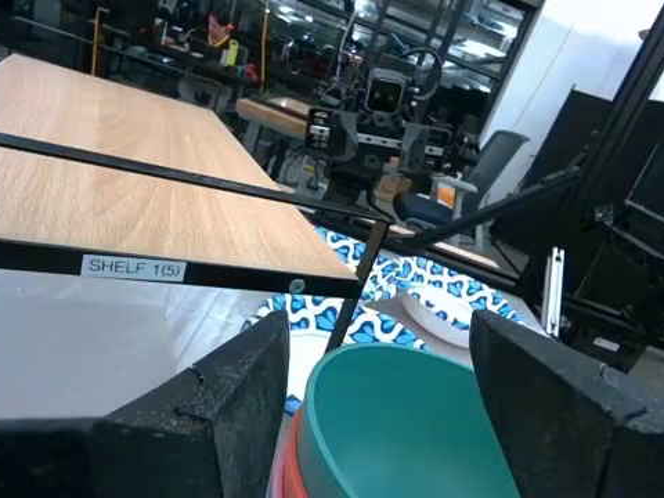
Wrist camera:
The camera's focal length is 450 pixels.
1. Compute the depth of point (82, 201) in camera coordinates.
20 centimetres
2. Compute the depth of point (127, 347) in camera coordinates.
35 centimetres
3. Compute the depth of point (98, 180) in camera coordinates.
23 centimetres
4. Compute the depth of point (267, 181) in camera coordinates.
33 centimetres
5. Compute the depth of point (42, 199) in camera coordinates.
19 centimetres
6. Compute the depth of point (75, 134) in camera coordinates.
28 centimetres
